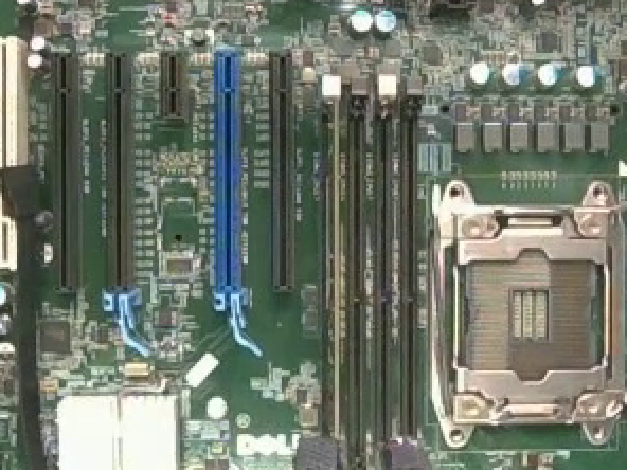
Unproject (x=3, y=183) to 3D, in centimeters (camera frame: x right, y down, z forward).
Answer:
(-10.9, -1.8, 29.3)

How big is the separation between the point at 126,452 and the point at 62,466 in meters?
0.024

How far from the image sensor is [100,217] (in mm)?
319

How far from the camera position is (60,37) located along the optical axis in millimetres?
314

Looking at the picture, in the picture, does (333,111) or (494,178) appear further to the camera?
(494,178)

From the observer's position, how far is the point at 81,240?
319mm

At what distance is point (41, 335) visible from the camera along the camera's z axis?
320 mm

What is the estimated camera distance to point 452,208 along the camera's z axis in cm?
32.1

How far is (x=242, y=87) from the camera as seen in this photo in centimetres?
31.7

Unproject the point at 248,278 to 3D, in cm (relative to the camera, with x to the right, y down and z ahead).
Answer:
(-2.5, 1.6, 32.1)

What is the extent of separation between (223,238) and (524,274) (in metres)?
0.116

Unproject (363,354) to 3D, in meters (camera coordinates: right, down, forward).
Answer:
(0.019, 0.046, 0.323)

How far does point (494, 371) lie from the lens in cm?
32.1

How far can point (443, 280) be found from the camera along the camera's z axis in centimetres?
32.3

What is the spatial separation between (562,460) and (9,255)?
22.5 centimetres

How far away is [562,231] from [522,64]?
6.6 cm

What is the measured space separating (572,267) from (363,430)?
0.335 feet

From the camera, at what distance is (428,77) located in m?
0.319

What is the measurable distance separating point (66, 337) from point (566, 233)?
0.196 m

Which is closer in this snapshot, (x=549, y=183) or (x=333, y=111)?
(x=333, y=111)
